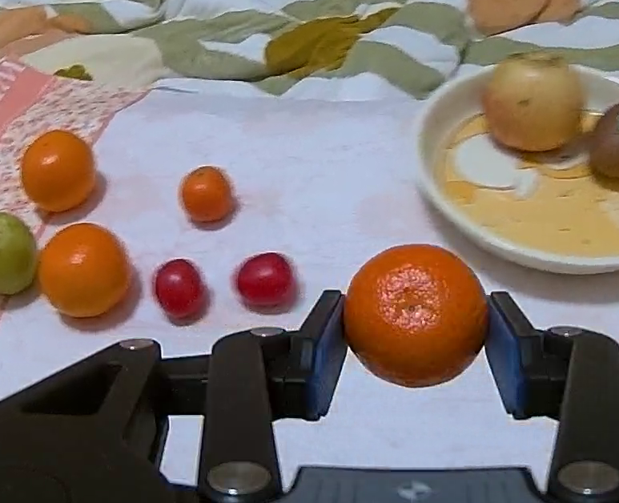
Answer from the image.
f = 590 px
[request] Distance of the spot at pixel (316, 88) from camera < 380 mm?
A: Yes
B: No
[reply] B: No
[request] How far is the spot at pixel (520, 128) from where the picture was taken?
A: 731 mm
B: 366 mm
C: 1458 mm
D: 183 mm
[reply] B: 366 mm
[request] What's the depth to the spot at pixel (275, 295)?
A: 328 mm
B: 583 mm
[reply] A: 328 mm
